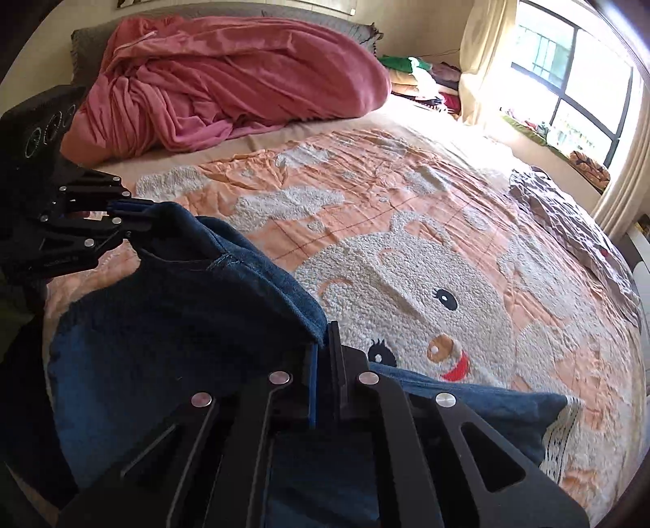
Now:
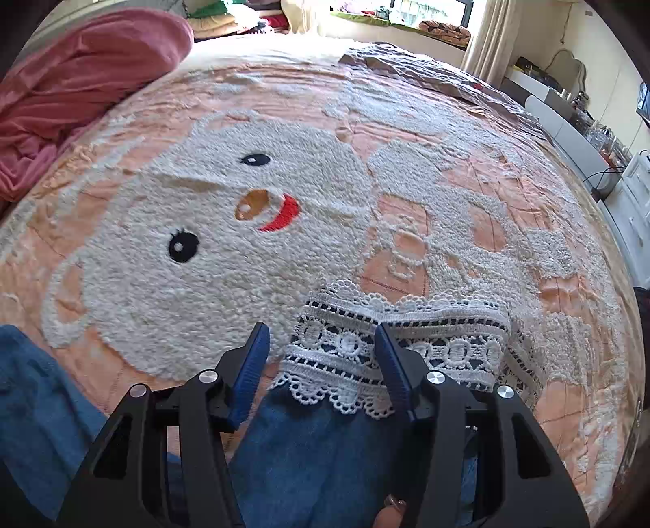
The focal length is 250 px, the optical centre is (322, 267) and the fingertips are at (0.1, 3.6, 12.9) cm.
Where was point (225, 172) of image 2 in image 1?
[424, 301]
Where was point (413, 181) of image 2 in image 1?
[536, 368]
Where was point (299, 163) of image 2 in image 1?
[476, 322]
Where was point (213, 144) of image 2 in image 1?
[413, 256]
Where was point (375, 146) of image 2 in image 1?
[524, 323]
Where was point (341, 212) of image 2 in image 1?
[491, 384]
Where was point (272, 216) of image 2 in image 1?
[451, 367]
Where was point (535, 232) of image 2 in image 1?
[586, 430]
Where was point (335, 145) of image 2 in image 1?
[502, 313]
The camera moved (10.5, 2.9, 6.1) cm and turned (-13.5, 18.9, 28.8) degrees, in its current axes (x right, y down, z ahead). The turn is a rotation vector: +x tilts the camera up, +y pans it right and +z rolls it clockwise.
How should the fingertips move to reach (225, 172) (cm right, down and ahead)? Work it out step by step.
Match in image 1: (424, 301)
Lens distortion: too large to triangulate
Estimated depth ≈ 20.8 cm
Right of the camera ≈ -9.0 cm
Down from the camera ≈ -8.8 cm
Offset = (right, down, depth) - fingertips = (-9.0, -8.8, 20.8) - (0.1, 3.6, 12.9) = (-9.1, -12.4, 7.9) cm
Would closing now pinch that exact spot? no
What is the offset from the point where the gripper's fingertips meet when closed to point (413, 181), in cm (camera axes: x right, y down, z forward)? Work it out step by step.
Match in image 1: (536, 368)
Lens distortion: too large to triangulate
Estimated depth ≈ 22.1 cm
Right of the camera ≈ 8.8 cm
Down from the camera ≈ -8.3 cm
Offset = (right, down, depth) - fingertips = (8.8, -8.3, 22.1) - (0.1, 3.6, 12.9) = (8.7, -11.9, 9.2) cm
Would closing now pinch that exact spot? no
